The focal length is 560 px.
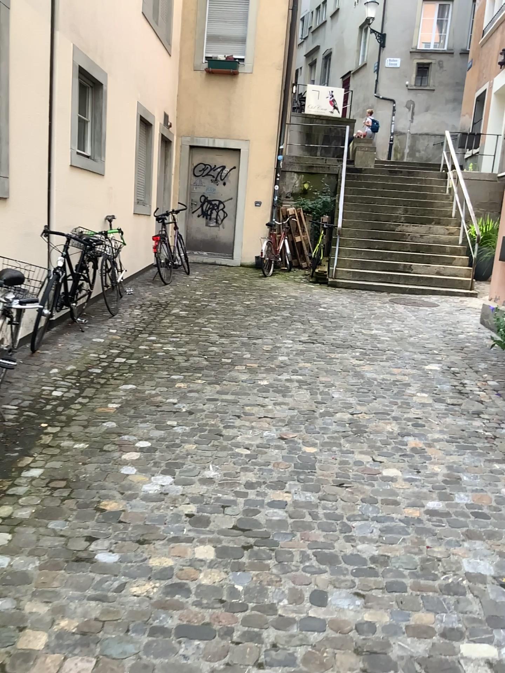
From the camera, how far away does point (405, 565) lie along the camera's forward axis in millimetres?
2363

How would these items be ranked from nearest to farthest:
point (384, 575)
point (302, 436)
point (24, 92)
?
1. point (384, 575)
2. point (302, 436)
3. point (24, 92)

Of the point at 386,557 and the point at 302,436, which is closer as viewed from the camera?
the point at 386,557

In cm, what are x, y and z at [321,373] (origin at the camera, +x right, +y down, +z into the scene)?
(59, 37, 475)

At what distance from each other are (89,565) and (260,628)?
0.75 m

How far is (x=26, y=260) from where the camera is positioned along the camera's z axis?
4820mm

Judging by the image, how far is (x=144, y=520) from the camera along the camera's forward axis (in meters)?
2.58

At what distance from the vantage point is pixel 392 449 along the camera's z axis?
3414mm

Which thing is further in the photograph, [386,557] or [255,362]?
[255,362]

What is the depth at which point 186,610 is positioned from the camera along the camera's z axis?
2068mm

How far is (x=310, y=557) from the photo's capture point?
2.38 m

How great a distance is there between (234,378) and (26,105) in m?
2.97

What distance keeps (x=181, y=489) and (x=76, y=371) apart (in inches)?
76.3

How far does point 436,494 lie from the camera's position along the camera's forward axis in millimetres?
2932

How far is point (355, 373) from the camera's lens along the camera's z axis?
478 cm

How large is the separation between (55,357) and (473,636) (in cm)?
372

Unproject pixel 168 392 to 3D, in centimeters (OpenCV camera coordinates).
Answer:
(-62, 46, 415)

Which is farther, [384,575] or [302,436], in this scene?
[302,436]

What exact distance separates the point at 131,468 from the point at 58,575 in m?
0.86

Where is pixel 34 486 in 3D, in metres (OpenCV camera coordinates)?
(-1.09, 0.79, 2.81)

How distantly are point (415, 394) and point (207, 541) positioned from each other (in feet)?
8.02

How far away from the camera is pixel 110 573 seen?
2236 mm

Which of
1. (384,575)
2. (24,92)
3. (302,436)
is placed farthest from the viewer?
(24,92)
